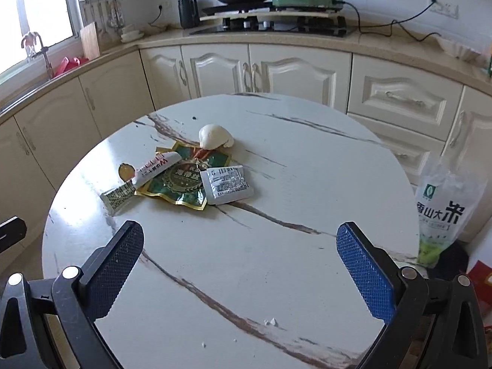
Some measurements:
Q: Is the small white sachet or the round marble table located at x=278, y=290 the nearer one?
A: round marble table
Q: Planning a pinch grasp on the small white sachet: how wide is it, in cm? Just the number.
A: 5.6
Q: the depth at the green-grey packet, in cm? Just the number.
A: 29.1
